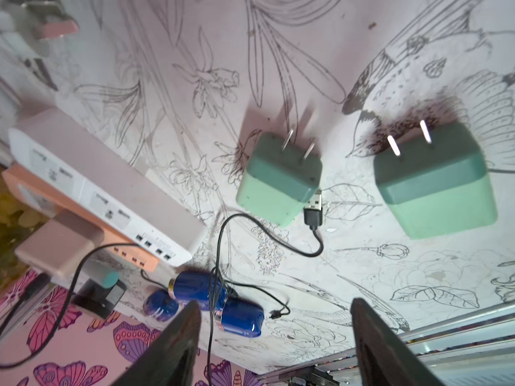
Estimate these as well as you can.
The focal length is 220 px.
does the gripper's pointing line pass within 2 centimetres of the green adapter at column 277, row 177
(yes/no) No.
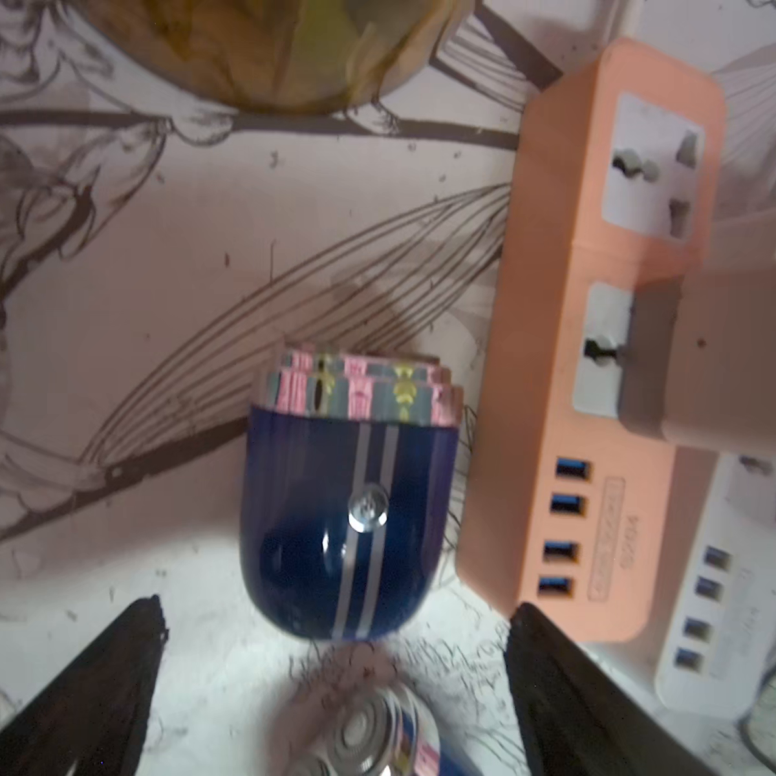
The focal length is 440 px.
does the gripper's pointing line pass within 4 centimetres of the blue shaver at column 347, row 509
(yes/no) Yes.
